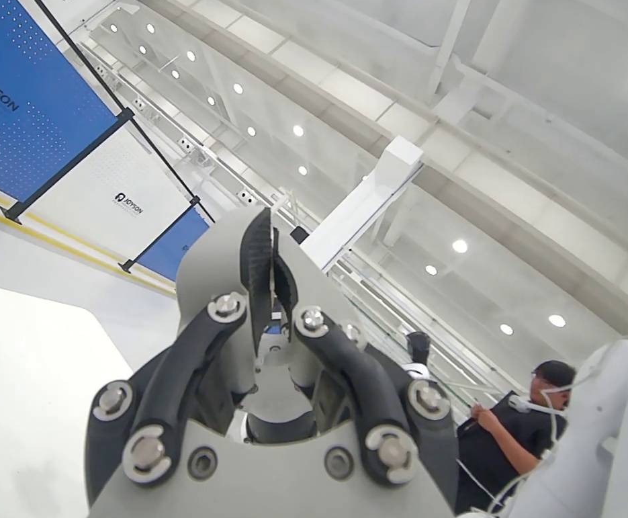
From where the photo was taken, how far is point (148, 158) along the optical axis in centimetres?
254.2

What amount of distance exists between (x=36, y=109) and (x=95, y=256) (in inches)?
56.40

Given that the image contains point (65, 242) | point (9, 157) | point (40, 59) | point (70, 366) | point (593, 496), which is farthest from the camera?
point (65, 242)

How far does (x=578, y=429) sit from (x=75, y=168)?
278.3 centimetres

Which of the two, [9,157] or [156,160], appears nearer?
[9,157]

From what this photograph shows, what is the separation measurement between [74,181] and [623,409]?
2862mm

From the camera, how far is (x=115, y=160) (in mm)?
2316

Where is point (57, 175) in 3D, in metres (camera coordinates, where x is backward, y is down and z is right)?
(-2.024, -0.581, -1.806)

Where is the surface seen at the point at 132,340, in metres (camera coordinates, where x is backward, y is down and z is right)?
(-2.207, 0.593, -1.296)

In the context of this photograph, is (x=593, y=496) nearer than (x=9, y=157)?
Yes

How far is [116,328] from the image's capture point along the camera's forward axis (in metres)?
2.127

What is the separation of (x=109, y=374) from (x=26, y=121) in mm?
1979

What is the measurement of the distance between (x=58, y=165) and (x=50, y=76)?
0.624 m

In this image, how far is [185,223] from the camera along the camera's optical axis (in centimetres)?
355.2

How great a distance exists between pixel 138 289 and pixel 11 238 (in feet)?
4.760

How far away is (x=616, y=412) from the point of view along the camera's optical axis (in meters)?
0.372

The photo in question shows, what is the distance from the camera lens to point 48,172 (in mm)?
1955

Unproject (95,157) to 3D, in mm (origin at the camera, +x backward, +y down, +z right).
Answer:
(-2156, -745, -1614)

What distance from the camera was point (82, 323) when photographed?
0.623 meters

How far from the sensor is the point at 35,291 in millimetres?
1607

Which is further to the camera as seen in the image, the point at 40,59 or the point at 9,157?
the point at 9,157

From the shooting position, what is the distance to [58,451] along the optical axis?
361 millimetres

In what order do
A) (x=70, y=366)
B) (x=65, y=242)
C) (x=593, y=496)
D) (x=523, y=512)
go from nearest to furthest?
(x=593, y=496) → (x=523, y=512) → (x=70, y=366) → (x=65, y=242)
